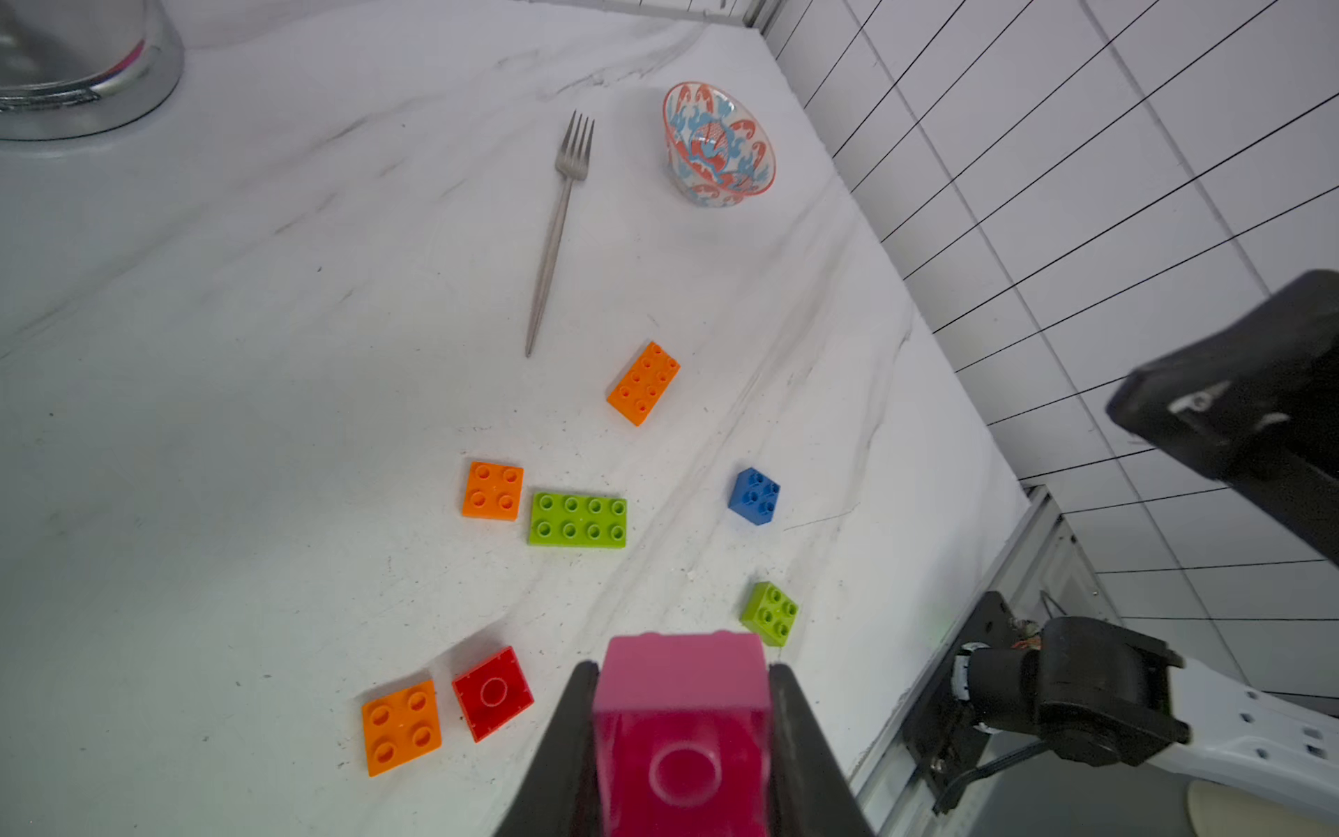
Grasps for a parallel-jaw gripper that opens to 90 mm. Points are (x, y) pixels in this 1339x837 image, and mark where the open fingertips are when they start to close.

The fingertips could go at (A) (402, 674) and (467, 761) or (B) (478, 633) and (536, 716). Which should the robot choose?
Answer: B

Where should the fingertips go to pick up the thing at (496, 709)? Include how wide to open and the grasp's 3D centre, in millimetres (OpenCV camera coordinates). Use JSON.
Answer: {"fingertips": [[440, 722], [536, 658]], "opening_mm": 53, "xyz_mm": [-113, 140, 262]}

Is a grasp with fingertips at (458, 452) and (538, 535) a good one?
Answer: No

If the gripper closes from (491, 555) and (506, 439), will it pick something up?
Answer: Yes

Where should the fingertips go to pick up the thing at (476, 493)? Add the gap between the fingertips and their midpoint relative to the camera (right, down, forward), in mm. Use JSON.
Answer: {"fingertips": [[482, 531], [501, 457]], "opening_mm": 45, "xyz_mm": [-126, 43, 296]}

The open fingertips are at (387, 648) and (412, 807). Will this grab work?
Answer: Yes

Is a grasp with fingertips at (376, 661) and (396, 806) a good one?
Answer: Yes

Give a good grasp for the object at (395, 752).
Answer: [[377, 652], [428, 799]]

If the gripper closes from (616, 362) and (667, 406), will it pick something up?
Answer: Yes

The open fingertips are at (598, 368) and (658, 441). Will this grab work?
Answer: Yes

